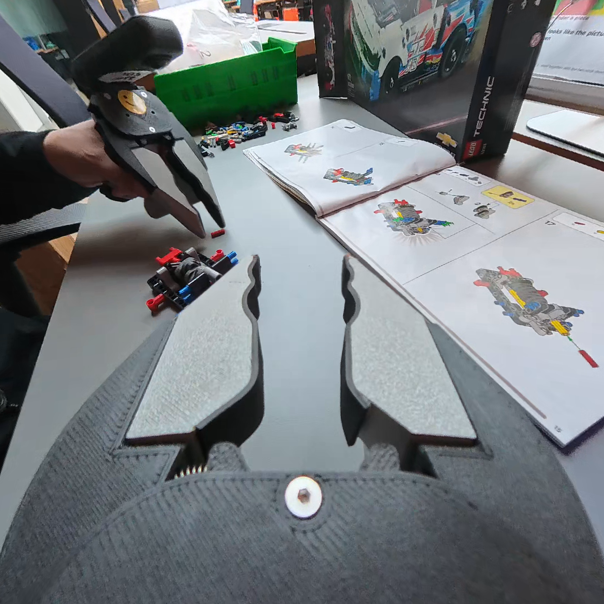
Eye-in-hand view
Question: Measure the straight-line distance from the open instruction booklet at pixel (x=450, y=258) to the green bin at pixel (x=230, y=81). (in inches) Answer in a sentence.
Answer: It's about 22.5 inches.

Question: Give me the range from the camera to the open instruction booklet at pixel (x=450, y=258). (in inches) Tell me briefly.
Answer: About 10.2 inches.

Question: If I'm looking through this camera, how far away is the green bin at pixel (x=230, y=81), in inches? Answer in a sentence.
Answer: It's roughly 22.6 inches from the lens.

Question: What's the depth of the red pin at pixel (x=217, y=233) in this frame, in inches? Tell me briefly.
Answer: Close to 13.4 inches.

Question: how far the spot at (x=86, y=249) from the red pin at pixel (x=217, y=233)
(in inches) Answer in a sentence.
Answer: It comes to 6.5 inches.

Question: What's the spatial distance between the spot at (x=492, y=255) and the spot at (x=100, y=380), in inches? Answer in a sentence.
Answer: I'd say 12.9 inches.

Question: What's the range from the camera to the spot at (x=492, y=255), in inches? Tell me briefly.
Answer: Maybe 10.1 inches.

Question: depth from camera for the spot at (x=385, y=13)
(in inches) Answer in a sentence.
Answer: Its depth is about 16.4 inches.

